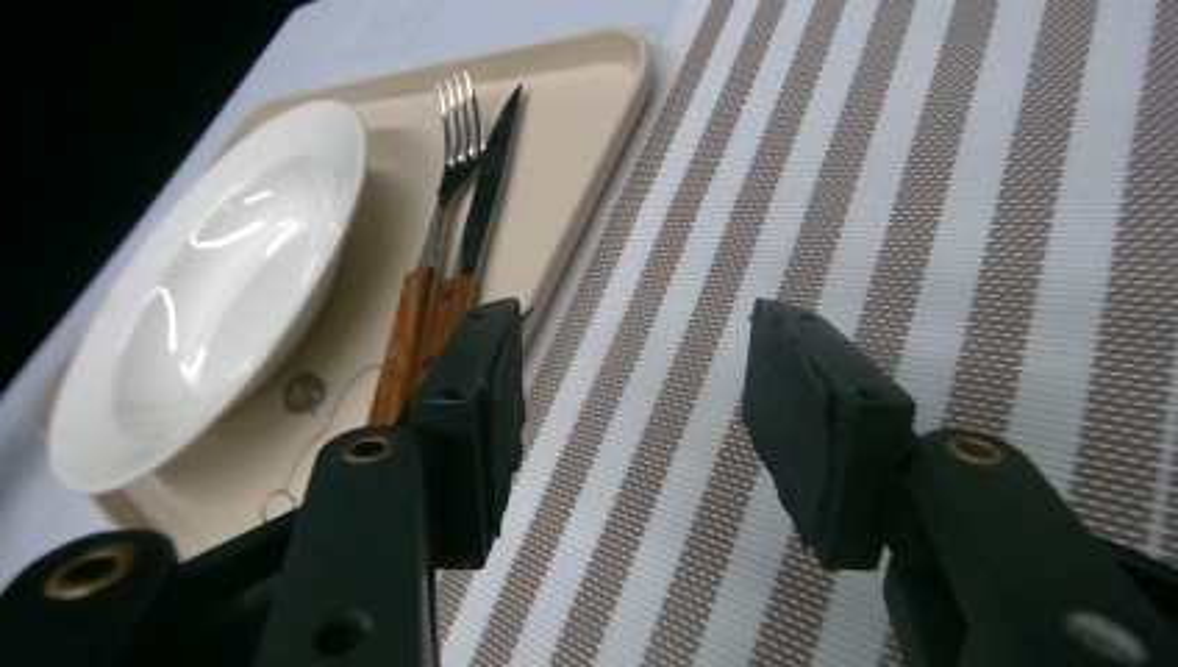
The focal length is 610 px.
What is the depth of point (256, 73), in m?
0.559
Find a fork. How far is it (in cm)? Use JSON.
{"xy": [457, 90], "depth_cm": 29.8}
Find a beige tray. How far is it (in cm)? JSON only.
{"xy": [231, 482], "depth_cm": 25.4}
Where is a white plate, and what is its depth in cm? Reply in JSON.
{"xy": [215, 298], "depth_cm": 33.5}
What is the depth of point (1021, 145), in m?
0.148
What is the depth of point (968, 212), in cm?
14.7
